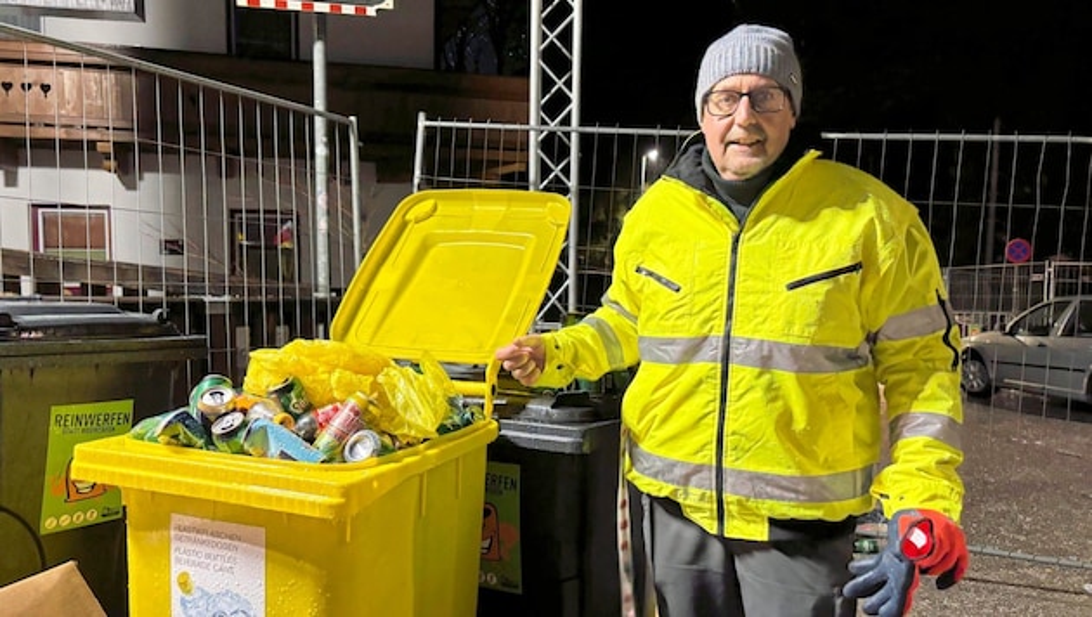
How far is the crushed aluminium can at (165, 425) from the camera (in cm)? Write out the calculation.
Edge pixels: (129, 432), (211, 442)
Actual size ≈ 19.0 cm
Size in the image = √((211 - 129)² + (442 - 432)²) = 83 px
Focal length ≈ 810 px
Depth = focal length · actual size / size in the image = 810 · 19.0 / 83 = 185.4 cm
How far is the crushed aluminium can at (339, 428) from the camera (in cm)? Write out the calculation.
Edge pixels: (365, 399), (321, 454)
Actual size ≈ 15.7 cm
Size in the image = √((365 - 321)² + (454 - 399)²) = 70 px
Depth = focal length · actual size / size in the image = 810 · 15.7 / 70 = 181.7 cm
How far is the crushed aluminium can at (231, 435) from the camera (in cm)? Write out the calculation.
Edge pixels: (233, 411), (233, 454)
Actual size ≈ 9.6 cm
Size in the image = 454 - 411 = 43 px
Depth = focal length · actual size / size in the image = 810 · 9.6 / 43 = 180.8 cm
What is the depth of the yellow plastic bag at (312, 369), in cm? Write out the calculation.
Edge pixels: (248, 364), (377, 388)
Actual size ≈ 32.6 cm
Size in the image = √((377 - 248)² + (388 - 364)²) = 131 px
Depth = focal length · actual size / size in the image = 810 · 32.6 / 131 = 201.6 cm
